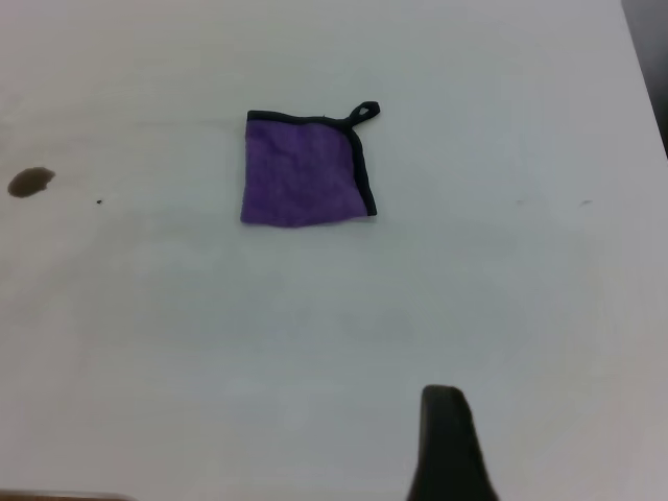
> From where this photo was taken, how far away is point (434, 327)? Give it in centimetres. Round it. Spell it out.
fifty-one centimetres
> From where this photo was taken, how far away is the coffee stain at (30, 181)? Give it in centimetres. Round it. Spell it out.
fifty-seven centimetres
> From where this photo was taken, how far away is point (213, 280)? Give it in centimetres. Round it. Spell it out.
fifty-two centimetres
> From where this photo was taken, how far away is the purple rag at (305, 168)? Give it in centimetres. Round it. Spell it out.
fifty-seven centimetres
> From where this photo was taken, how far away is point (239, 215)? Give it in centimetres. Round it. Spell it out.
fifty-six centimetres
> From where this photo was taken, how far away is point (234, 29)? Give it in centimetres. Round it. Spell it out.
sixty-six centimetres
